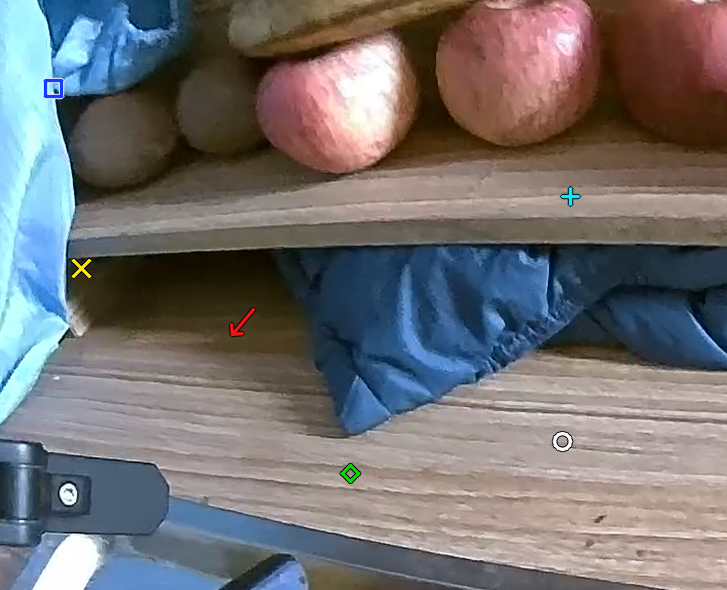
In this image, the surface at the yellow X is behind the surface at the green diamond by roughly 14 cm.
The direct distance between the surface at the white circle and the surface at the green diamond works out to 8 cm.
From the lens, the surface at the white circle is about 26 cm away.
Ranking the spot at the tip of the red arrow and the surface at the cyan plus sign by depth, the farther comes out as the spot at the tip of the red arrow.
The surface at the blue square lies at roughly 37 cm from the camera.
